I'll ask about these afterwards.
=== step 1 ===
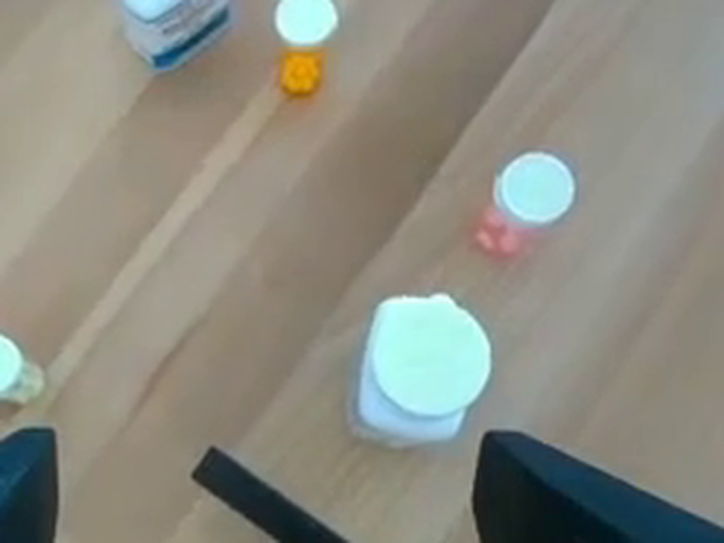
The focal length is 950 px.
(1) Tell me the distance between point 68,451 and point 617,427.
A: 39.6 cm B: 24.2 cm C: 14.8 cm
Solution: B
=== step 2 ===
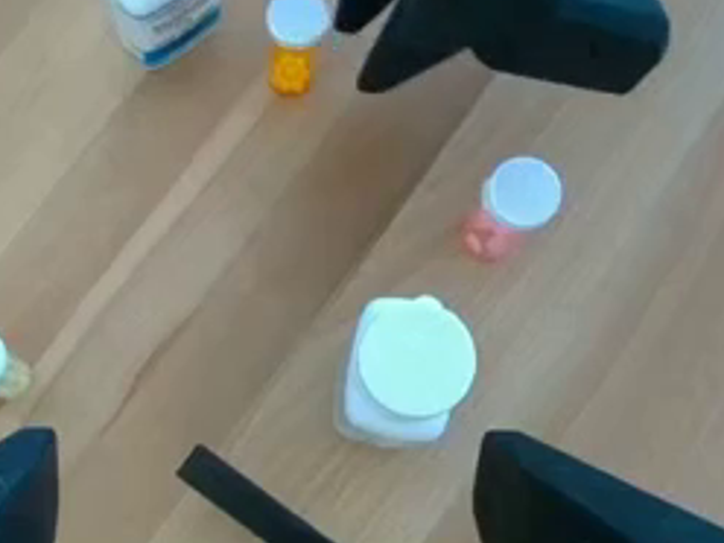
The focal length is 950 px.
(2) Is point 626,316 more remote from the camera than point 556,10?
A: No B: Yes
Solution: B
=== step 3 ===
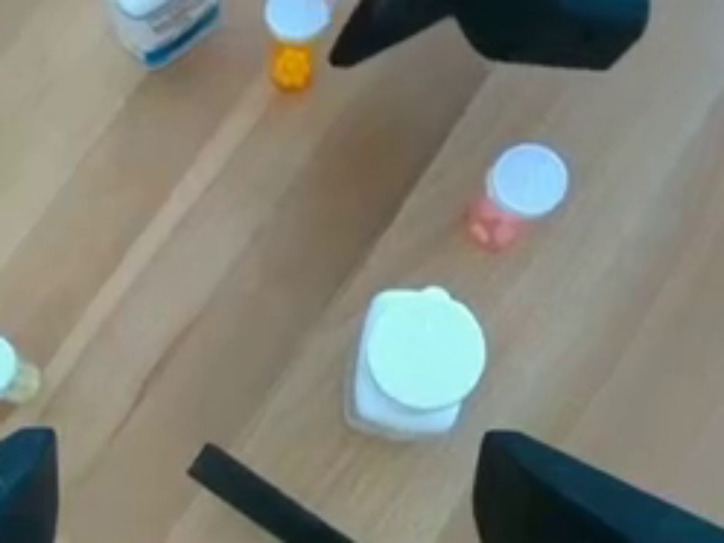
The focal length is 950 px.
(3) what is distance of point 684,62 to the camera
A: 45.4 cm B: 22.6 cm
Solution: A
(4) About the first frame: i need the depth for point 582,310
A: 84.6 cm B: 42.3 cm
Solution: B
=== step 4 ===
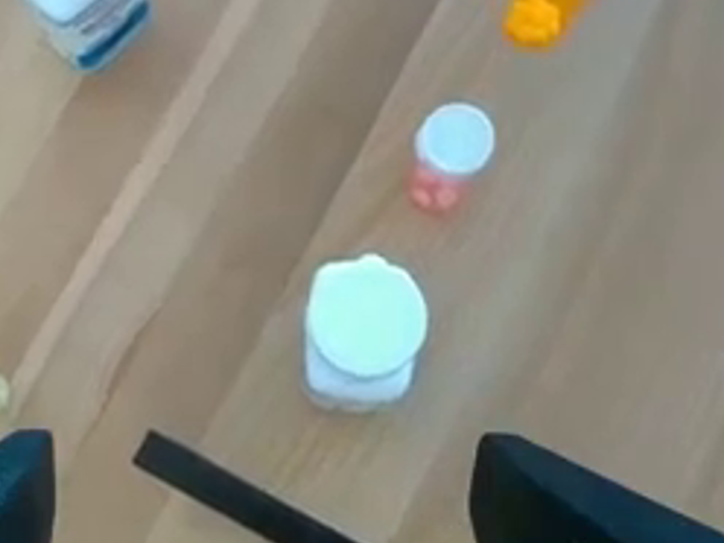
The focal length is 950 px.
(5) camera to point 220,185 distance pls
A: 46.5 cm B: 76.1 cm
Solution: A
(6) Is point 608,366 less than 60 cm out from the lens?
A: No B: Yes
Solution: B
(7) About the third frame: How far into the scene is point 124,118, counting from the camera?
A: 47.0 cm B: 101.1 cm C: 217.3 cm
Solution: A
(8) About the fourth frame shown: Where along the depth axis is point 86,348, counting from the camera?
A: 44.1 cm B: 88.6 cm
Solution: A
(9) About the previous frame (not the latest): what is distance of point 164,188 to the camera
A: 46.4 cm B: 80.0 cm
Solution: A
